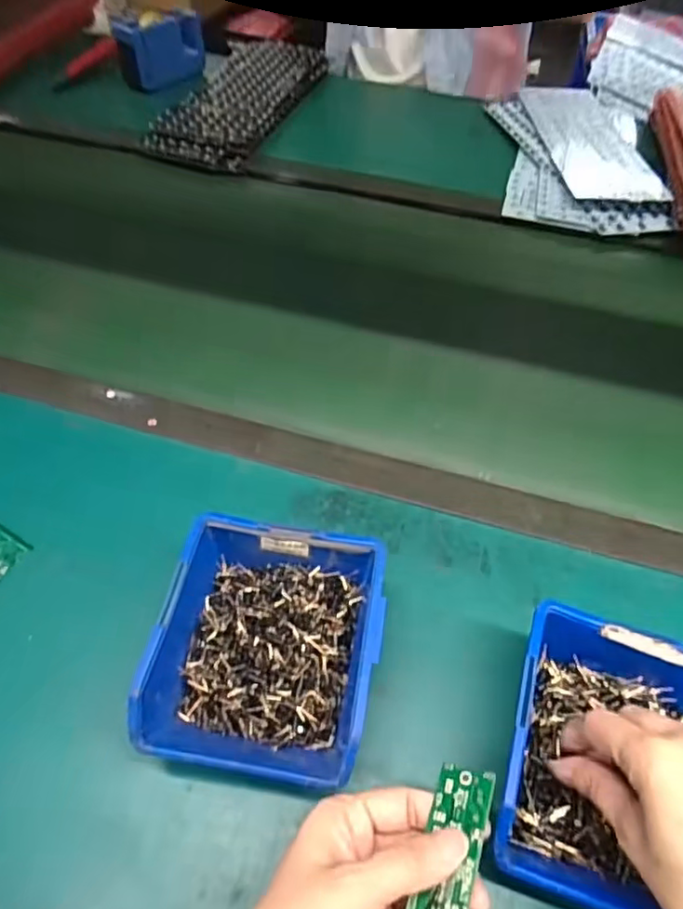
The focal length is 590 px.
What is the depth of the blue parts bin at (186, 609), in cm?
34.6
